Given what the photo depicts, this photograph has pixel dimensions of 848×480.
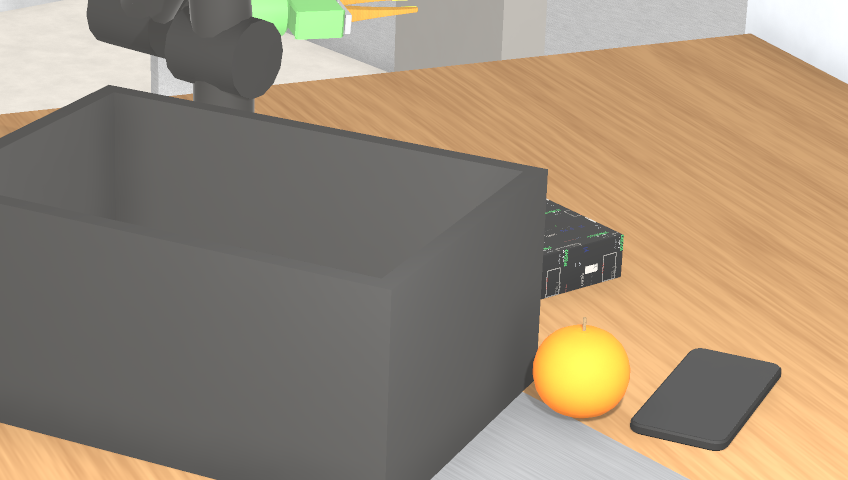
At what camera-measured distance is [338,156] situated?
5.821 ft

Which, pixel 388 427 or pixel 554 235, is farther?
pixel 554 235

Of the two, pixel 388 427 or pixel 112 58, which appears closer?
pixel 388 427

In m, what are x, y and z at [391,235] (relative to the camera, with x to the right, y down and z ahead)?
(-0.025, -0.003, 1.777)

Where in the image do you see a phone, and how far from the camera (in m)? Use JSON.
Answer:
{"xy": [706, 399], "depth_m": 1.737}

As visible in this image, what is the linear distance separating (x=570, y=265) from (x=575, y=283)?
0.019 m

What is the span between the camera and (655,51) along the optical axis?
257.4 cm

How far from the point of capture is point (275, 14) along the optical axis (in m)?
2.199

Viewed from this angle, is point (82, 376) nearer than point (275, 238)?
Yes

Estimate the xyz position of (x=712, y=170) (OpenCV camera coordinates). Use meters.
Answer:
(0.275, -0.066, 2.224)

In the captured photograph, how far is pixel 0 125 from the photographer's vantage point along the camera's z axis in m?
2.274

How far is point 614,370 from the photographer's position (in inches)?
66.44

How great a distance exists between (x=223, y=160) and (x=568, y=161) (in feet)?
1.662

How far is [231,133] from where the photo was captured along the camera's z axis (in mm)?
1810

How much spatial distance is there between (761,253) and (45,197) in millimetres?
635

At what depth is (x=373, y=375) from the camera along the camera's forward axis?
1524 mm

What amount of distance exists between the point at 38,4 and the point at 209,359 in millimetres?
4312

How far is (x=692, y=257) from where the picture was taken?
2018 mm
